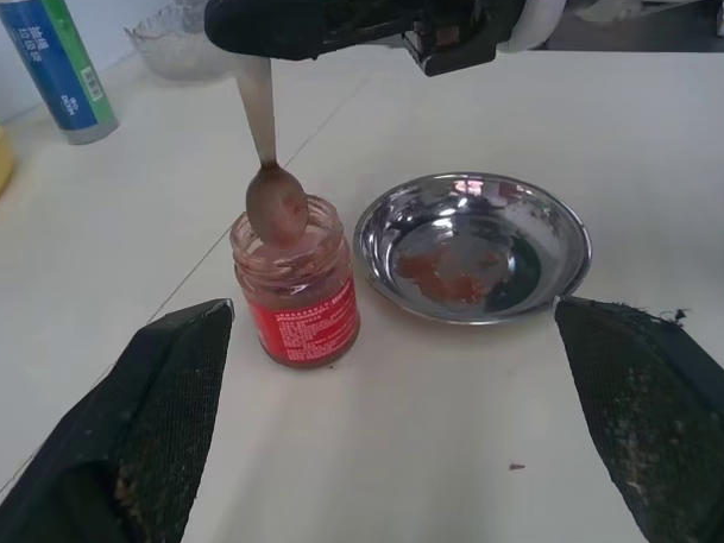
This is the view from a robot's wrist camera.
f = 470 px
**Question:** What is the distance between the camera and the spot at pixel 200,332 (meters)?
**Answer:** Approx. 0.082 m.

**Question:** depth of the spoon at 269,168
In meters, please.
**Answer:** Approx. 0.199 m.

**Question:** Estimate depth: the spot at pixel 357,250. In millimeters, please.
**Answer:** Approx. 296 mm.

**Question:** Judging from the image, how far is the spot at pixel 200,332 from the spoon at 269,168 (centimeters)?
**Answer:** Approx. 12.9 cm.

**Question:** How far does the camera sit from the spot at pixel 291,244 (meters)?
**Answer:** Approx. 0.214 m.

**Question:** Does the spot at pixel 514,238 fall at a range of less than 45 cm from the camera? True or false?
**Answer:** True.

